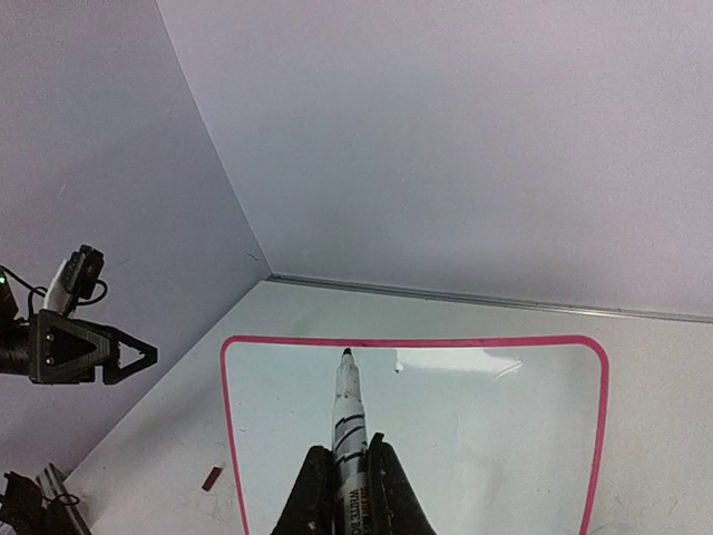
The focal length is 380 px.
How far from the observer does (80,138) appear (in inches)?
24.11

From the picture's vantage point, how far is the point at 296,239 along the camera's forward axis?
3.040 ft

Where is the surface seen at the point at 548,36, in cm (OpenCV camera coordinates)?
(25.7, -29.6, 38.3)

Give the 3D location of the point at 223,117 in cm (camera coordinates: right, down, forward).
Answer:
(-28.5, -34.6, 80.7)

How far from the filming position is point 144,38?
26.82 inches

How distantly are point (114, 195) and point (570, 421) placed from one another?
0.838m

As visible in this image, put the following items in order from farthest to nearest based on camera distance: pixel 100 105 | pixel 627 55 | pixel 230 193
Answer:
1. pixel 230 193
2. pixel 100 105
3. pixel 627 55

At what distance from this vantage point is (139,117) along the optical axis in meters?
0.715

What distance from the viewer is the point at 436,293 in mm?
750

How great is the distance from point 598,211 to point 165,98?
0.893 meters

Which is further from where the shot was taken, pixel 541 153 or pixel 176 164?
pixel 176 164

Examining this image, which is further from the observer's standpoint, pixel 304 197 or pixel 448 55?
pixel 304 197

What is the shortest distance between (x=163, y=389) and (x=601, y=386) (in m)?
0.793

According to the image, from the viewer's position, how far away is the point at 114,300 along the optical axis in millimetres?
707

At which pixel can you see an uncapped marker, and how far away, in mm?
(348, 418), 103 mm

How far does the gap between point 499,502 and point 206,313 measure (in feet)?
2.664

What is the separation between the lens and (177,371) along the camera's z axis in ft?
2.547

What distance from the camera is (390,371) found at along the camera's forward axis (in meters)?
0.291
